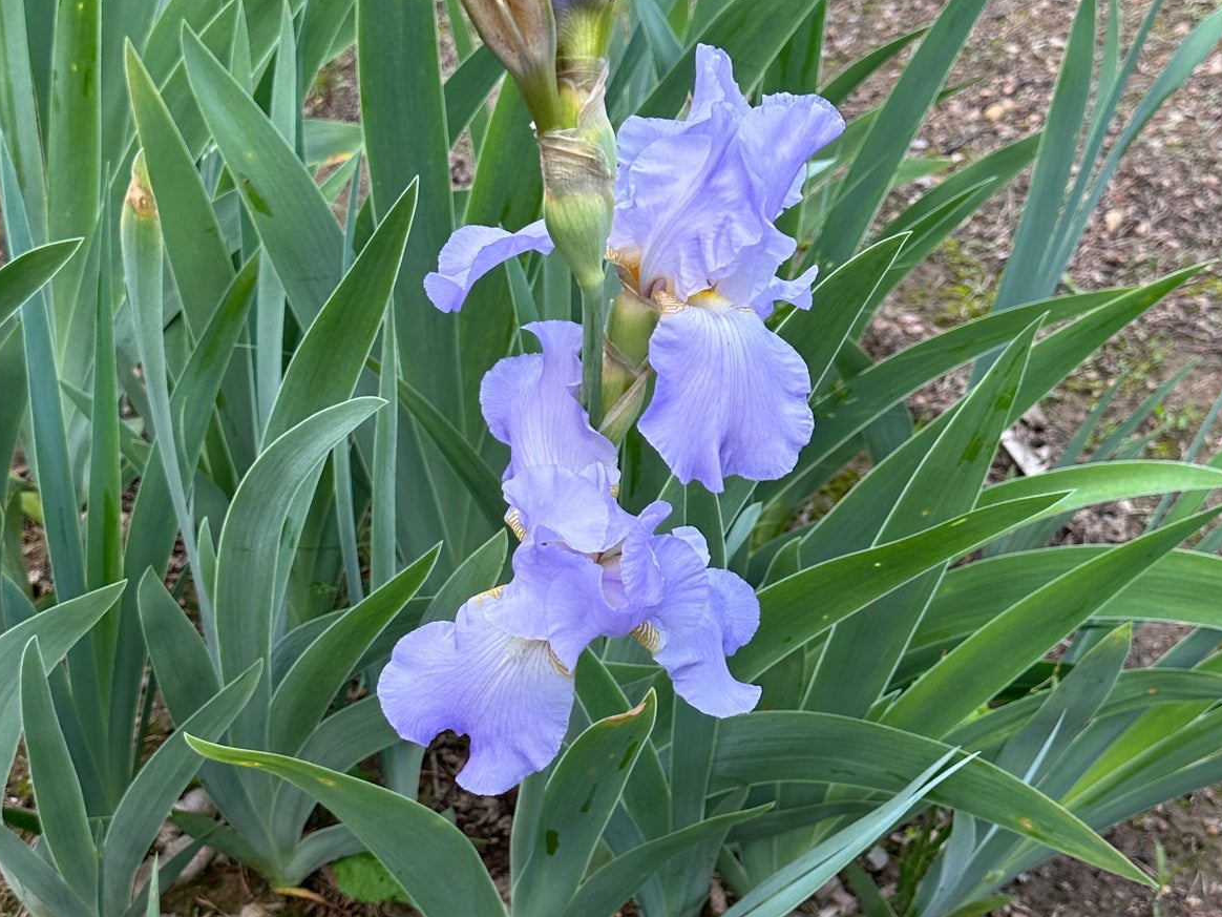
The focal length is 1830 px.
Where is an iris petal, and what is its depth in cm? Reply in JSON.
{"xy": [715, 189], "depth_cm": 52.5}
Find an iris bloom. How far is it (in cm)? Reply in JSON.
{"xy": [566, 590], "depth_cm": 52.3}
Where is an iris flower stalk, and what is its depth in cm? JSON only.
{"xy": [560, 36], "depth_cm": 51.8}
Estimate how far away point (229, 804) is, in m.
0.838
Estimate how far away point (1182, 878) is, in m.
0.980
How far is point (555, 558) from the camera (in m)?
0.518
